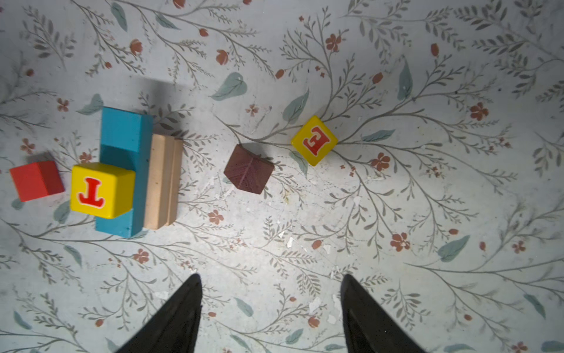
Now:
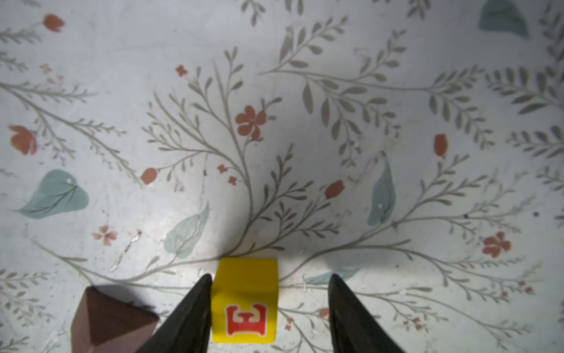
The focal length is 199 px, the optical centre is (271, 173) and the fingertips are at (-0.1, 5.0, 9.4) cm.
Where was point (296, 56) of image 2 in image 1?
[356, 8]
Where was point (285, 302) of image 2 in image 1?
[350, 154]
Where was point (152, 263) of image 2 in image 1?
[274, 128]
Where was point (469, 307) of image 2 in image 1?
[469, 158]
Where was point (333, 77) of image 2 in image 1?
[374, 17]
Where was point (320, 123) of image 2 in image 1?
[369, 41]
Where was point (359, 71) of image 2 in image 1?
[387, 13]
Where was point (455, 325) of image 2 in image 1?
[462, 173]
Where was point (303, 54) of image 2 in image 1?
[359, 7]
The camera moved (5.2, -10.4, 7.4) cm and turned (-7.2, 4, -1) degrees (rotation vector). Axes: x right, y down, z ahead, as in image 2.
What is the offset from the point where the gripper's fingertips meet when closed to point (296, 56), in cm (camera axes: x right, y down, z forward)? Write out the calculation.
In image 1: (356, 8)
Lens distortion: small, but non-square pixels can throw off triangulation
Depth by eye ≈ 7.9 cm
Right of the camera ≈ 1.0 cm
Down from the camera ≈ -4.3 cm
From the fingertips = (right, down, depth) - fingertips = (1.0, -4.3, 7.9) - (-0.1, 5.0, 9.4) = (1.1, -9.3, -1.5) cm
Is that point where the fingertips would close? no
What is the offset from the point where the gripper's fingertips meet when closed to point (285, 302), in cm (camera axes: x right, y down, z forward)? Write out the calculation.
In image 1: (350, 154)
Lens distortion: small
Without the rotation = (350, 154) rotated by (7.2, -4, 1) degrees = (336, 130)
Shift in y = 130 - 302 = -172 px
Pixels from centre = 130 - 173 = -43 px
Depth = (focal length × move down - pixels from centre × move ahead) / shift = (199 × (-10.4) - (-43) × 7.4) / (-172) = (-2069.6 - (-318.2)) / (-172) = -1751.4 / (-172) = 10.2 cm
Right of the camera ≈ 0.7 cm
Down from the camera ≈ 6.2 cm
From the fingertips = (right, down, depth) - fingertips = (0.7, 6.2, 10.2) - (-0.1, 5.0, 9.4) = (0.8, 1.2, 0.8) cm
Is that point where the fingertips would close? maybe
